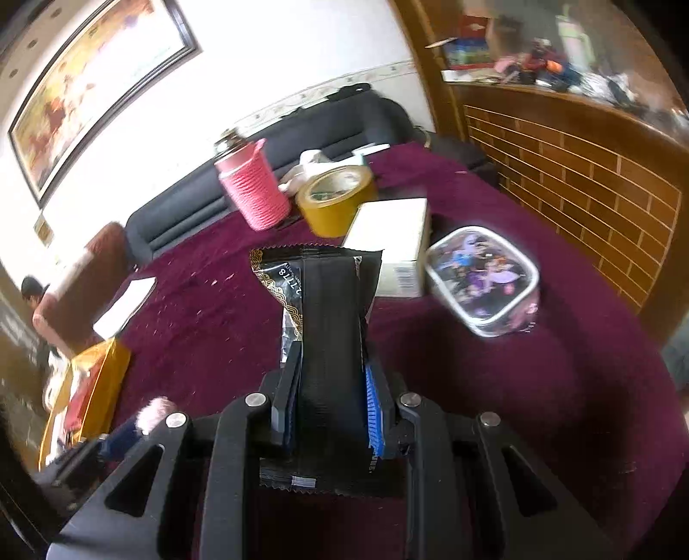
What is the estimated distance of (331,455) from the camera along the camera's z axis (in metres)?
0.08

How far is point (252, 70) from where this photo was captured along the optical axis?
108.7 centimetres

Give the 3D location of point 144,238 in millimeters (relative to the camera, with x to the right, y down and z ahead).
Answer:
(-1144, -276, 1312)

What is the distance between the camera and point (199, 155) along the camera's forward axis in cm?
133.6

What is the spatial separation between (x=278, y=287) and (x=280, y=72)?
5.154 feet

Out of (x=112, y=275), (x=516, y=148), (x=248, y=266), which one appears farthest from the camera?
(x=112, y=275)

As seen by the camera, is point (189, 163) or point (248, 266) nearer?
point (248, 266)

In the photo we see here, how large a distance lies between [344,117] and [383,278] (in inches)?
50.65

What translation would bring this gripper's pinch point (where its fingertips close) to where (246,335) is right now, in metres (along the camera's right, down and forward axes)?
(-0.089, 0.018, 0.135)

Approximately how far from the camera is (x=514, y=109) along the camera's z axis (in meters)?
0.55

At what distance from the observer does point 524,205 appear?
0.76 metres

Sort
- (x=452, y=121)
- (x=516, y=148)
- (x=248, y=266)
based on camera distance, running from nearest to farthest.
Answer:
(x=248, y=266) → (x=516, y=148) → (x=452, y=121)

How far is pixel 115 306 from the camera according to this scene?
0.50 meters

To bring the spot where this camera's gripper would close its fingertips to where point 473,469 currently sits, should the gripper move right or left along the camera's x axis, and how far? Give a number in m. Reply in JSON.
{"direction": "right", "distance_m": 0.040}

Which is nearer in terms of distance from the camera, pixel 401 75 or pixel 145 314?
pixel 145 314

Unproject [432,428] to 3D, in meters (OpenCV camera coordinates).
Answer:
(0.029, 0.041, 0.063)

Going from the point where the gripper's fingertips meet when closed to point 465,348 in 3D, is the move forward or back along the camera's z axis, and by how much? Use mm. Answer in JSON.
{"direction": "forward", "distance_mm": 38}

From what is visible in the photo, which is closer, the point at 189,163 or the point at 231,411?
the point at 231,411

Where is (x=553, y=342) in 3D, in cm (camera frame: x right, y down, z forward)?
(15.6, 4.2, 13.4)

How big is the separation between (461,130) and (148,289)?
136.9 cm

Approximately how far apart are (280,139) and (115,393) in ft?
4.28

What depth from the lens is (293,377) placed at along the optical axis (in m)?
0.09

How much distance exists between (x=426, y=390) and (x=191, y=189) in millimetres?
1483

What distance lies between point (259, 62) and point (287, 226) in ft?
4.48

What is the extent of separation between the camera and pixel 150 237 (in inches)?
51.79

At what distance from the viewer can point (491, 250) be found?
0.18 meters

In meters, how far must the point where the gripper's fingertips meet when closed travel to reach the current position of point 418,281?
0.11
